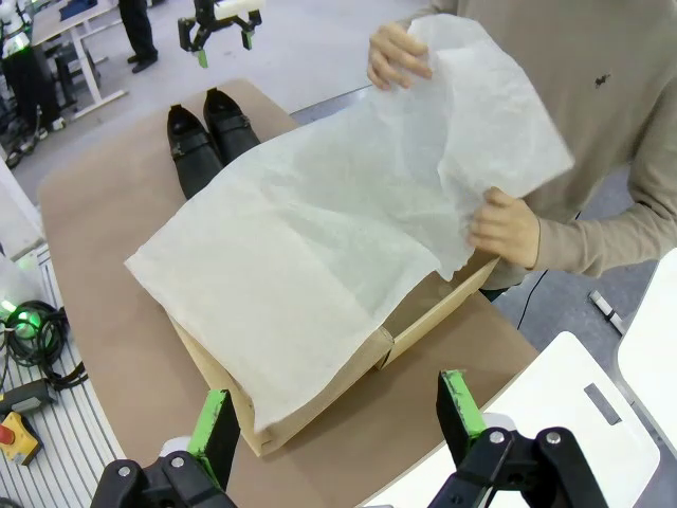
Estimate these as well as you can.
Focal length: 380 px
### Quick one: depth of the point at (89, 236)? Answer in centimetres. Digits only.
62.7

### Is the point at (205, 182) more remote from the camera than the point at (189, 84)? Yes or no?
No.

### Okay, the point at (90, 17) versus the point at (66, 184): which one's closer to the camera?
point at (66, 184)

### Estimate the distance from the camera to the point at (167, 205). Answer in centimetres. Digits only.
67.2

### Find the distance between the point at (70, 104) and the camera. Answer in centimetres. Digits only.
228.2

